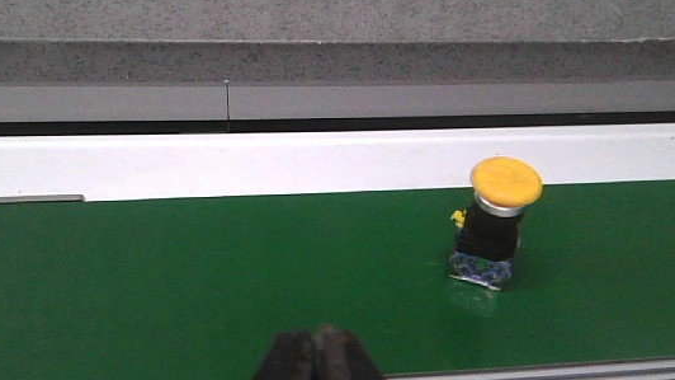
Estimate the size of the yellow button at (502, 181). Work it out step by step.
Real size ~ 3.7 cm
Edges: (472, 181), (541, 181)
Size in the image = 541 - 472 = 69 px
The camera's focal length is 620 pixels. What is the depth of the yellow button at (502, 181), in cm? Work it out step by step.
Depth = focal length * real size / size in the image = 620 * 3.7 / 69 = 33.2 cm
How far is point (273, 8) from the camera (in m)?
0.57
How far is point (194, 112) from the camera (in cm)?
58.2
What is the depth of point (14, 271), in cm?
36.9
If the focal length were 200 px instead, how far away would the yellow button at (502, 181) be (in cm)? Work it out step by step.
Depth = focal length * real size / size in the image = 200 * 3.7 / 69 = 10.7 cm
